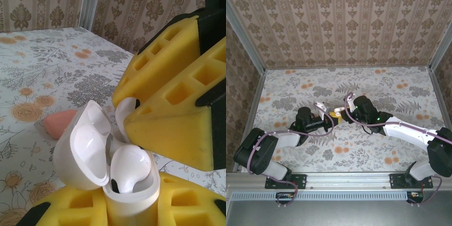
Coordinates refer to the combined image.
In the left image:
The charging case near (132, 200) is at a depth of 5.9 centimeters.
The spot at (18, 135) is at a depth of 26.7 centimeters.
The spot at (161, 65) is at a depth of 9.7 centimeters.
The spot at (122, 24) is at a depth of 71.9 centimeters.
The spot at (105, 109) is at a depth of 37.0 centimeters.
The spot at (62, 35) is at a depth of 60.6 centimeters.
